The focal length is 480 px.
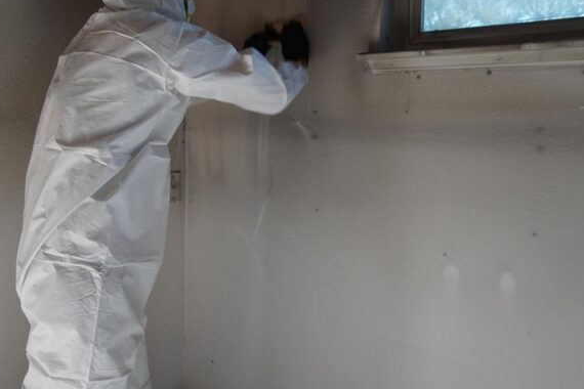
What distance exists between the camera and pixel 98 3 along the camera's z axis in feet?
4.99

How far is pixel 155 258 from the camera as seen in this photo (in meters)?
1.32

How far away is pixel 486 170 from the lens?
4.16 feet

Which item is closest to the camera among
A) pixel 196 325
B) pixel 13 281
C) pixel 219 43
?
pixel 219 43

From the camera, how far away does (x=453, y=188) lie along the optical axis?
1317 millimetres

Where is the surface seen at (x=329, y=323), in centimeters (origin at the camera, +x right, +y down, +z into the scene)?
(11, 40, 160)

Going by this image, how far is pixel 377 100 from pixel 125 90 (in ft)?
2.31

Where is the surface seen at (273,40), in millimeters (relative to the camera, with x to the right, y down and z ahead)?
(-66, -514, 1546)

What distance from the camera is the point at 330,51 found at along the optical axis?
4.76ft

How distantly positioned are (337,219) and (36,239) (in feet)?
2.83

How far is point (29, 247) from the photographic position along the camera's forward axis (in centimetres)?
116

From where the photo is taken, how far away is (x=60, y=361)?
117 centimetres

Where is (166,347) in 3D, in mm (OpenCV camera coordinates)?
(-520, 616, 1977)

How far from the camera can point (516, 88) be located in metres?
1.20

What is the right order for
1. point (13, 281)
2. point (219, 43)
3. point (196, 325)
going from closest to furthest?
1. point (219, 43)
2. point (13, 281)
3. point (196, 325)

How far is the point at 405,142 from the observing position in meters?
1.36

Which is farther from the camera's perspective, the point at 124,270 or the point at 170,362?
the point at 170,362

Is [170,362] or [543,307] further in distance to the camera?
[170,362]

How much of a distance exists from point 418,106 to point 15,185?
1224 mm

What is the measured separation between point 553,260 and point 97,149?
1110mm

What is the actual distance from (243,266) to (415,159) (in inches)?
30.1

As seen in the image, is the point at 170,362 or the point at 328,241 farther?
the point at 170,362

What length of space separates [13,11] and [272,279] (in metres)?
1.21
